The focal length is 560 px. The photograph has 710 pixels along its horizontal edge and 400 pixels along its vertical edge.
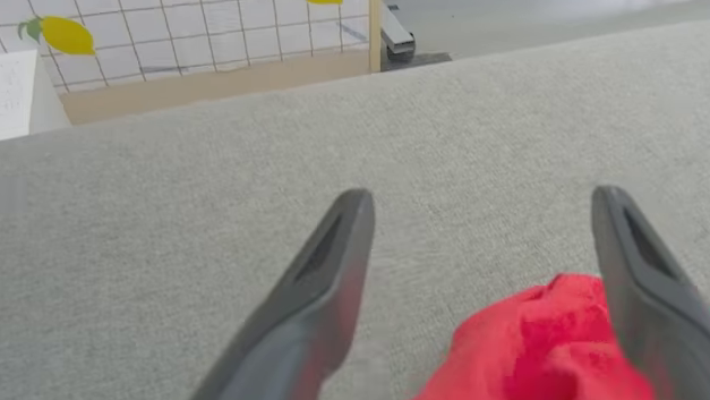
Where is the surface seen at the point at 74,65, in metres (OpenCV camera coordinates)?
(-0.375, -0.185, 0.810)

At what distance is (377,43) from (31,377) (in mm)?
769

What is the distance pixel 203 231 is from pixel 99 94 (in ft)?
2.145

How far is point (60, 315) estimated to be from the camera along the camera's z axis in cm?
25.9

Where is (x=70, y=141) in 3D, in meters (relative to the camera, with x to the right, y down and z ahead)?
(-0.160, -0.035, 0.346)

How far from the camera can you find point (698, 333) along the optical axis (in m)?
0.067

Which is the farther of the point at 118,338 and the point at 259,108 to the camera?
the point at 259,108

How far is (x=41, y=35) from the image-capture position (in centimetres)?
77.0

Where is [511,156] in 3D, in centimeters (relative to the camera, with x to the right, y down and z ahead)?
(9.5, -2.7, 32.7)

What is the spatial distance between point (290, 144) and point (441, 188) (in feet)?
0.309

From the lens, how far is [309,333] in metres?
0.079

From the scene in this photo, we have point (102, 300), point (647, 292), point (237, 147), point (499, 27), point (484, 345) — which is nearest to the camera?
point (647, 292)

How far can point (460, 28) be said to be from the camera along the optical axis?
108.4 centimetres

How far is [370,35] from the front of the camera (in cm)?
90.4

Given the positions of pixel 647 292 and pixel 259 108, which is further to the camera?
pixel 259 108

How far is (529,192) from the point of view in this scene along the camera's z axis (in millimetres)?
305

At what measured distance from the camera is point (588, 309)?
0.191m

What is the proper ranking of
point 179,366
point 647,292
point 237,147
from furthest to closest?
point 237,147 → point 179,366 → point 647,292

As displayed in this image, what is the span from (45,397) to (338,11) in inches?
28.75

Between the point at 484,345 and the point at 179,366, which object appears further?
the point at 179,366

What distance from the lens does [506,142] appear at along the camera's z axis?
337mm

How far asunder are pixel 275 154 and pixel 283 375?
26.5 centimetres

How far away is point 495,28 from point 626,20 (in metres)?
0.315
